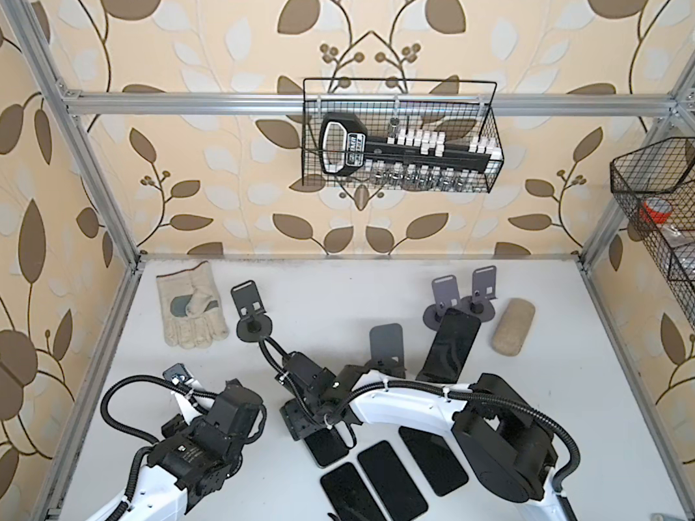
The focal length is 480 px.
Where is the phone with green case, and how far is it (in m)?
(381, 463), 0.889 m
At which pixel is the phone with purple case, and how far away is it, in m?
(345, 490), 0.866 m
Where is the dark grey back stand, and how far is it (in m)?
(254, 324), 1.097 m
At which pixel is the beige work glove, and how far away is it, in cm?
(189, 300), 112.4 cm
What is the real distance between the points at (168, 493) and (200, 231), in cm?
78.8
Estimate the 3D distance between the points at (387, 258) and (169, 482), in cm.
84.2
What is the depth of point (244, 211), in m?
1.158
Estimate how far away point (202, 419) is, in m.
0.640
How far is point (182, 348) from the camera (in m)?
1.052
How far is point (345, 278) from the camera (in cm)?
120.4
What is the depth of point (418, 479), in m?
0.874
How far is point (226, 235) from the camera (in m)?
1.214
